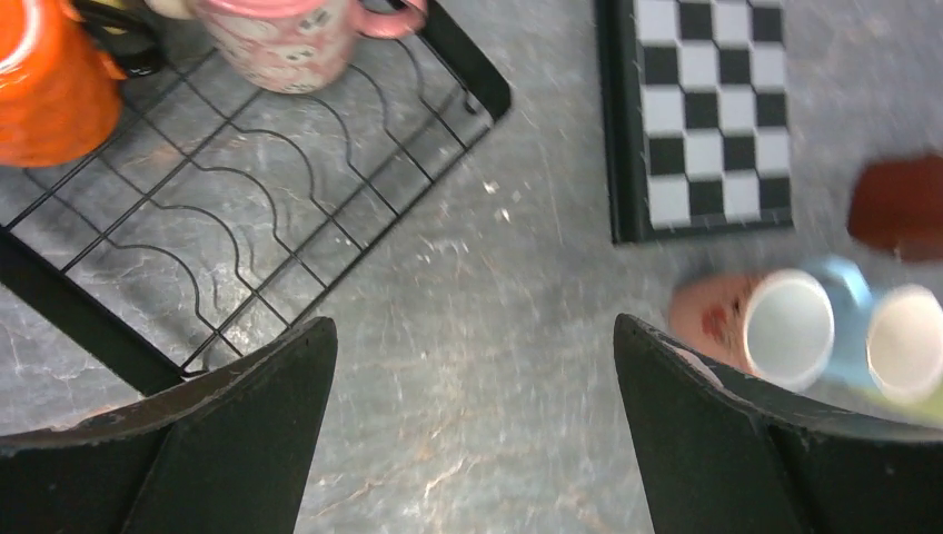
(1) Suppose a tracker confused the two and placed the orange cup at (x=60, y=97) at the pink cup at (x=286, y=39)'s location. In the image, is its error toward the right or left?
Solution: right
(2) Seen from the wrist camera, should the robot steer its gripper left or right to approach the orange cup at (x=60, y=97)?
Solution: left
(3) If this image were displayed normally, would the pink cup at (x=286, y=39) show up on the right or left half?
Solution: left
(4) For the black-and-white checkerboard at (x=712, y=43) to be kept by the crop, which half of the frame should be trimmed off, left or right?
Solution: left
